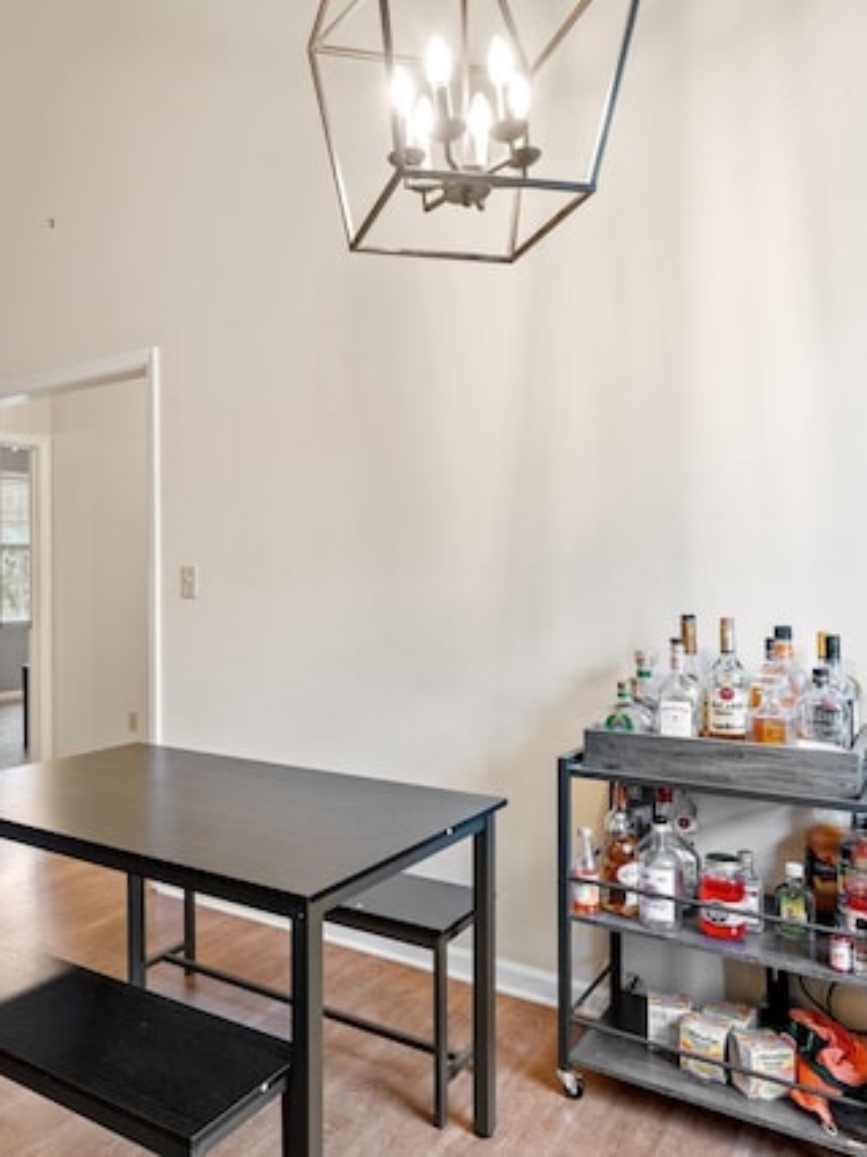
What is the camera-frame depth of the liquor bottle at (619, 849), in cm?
217.9
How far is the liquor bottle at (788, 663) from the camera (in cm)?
203.7
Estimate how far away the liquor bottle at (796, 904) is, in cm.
201.0
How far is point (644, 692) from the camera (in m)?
2.182
